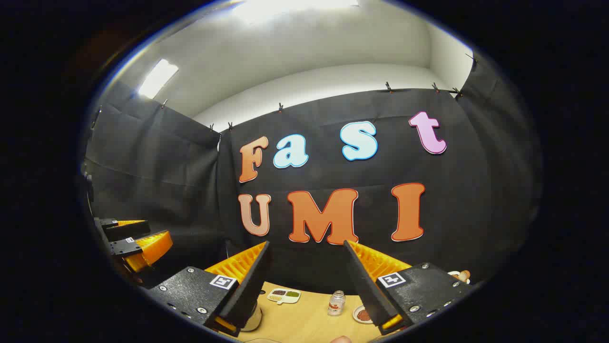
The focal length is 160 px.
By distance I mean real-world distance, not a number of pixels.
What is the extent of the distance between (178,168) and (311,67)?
184.2 centimetres

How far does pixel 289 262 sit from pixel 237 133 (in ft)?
3.581

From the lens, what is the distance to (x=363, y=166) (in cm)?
69.1

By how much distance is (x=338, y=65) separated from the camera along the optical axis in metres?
1.342

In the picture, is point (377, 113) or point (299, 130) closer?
point (377, 113)

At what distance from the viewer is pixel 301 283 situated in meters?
0.652

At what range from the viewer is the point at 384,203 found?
61.6 cm

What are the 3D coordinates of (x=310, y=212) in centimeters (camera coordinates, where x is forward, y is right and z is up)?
(72.7, 2.7, -20.8)

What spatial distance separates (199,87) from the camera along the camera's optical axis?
1.401 meters

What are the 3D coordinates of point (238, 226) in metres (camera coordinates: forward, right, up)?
(0.888, -0.438, -0.387)

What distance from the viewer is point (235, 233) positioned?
0.887m

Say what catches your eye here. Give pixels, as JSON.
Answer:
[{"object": "small clear jar", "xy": [336, 303]}, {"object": "little saucer", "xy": [361, 314]}]

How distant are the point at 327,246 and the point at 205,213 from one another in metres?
0.792

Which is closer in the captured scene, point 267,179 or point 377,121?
point 377,121

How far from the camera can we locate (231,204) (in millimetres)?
936

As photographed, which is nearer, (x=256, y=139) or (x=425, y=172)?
(x=425, y=172)

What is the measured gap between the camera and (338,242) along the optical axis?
642 mm

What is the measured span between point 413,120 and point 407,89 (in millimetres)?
305
